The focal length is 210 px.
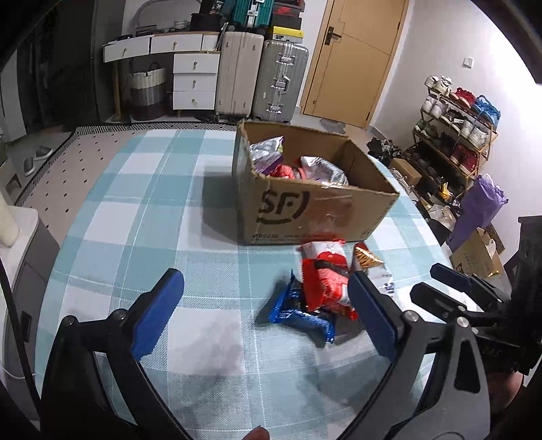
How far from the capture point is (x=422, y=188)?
1.335 metres

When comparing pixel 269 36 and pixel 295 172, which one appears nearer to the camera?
pixel 295 172

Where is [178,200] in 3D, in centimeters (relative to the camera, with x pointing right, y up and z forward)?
(-13.4, 2.0, 30.2)

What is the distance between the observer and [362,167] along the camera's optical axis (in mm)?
313

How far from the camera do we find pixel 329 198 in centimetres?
22.2

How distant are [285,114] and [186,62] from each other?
2.982 feet

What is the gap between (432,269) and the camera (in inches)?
7.37

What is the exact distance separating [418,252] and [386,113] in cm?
241.6

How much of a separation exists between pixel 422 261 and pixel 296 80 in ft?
5.140

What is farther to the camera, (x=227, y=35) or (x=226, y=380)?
(x=227, y=35)

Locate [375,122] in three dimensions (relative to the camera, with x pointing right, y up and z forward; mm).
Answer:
(1405, 1159, 2236)

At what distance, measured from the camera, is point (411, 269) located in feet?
0.965

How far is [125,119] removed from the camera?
139.4 cm

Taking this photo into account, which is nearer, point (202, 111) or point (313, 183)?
point (313, 183)

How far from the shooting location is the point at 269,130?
0.314 meters

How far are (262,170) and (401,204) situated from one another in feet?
1.164

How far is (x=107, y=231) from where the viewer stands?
0.234 metres

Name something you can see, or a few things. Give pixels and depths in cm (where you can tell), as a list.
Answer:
- open cardboard box (322,210): 23.6 cm
- teal checked cloth (136,217): 26.3 cm
- table stand suitcases (261,74): 135.1 cm
- blue packet (298,315): 18.7 cm
- purple bag (481,206)
- wooden door (352,58): 164.7 cm
